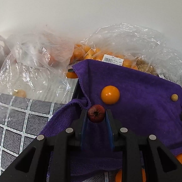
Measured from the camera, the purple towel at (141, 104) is 190 mm away.
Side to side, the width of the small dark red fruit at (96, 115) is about 21 mm.
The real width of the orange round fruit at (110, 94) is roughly 34 mm.
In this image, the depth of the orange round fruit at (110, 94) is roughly 158 mm.
